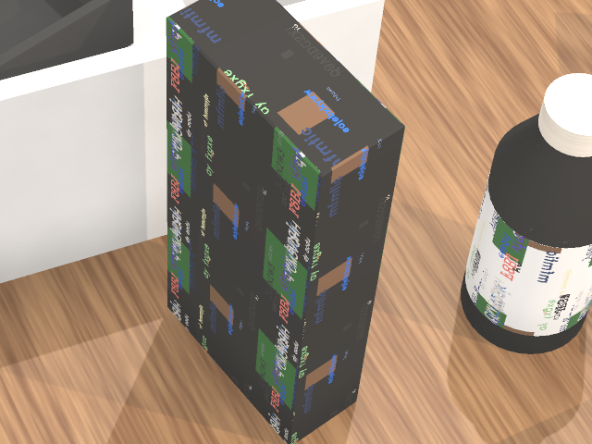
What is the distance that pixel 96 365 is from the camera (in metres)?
0.716

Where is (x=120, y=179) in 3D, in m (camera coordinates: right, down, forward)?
(-0.073, -0.018, 0.711)

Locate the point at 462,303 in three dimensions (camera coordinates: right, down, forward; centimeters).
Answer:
(7.2, 3.6, 74.3)

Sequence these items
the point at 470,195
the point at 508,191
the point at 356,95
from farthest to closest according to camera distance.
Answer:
the point at 470,195
the point at 508,191
the point at 356,95

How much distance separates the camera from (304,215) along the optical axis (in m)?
0.573

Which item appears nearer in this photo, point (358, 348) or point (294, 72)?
point (294, 72)

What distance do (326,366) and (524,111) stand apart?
0.674 feet

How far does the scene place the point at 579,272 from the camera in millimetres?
683

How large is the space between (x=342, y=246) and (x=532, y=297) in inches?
5.13

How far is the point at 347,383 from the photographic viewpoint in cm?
69.1

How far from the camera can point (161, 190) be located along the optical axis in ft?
2.387

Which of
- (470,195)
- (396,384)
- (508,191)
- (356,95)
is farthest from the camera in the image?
(470,195)

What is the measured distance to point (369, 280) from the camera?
632 millimetres

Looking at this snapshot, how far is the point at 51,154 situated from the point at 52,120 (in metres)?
0.021

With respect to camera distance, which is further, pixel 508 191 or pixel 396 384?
pixel 396 384

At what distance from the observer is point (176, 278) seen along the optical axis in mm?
707

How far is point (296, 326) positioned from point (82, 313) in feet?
0.450

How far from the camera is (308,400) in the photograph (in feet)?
2.215

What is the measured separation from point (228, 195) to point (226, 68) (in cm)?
6.2

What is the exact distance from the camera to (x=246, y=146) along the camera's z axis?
583mm

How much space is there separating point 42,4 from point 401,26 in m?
0.175

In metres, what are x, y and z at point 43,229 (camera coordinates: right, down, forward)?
(-0.106, 0.003, 0.717)

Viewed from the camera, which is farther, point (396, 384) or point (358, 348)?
point (396, 384)
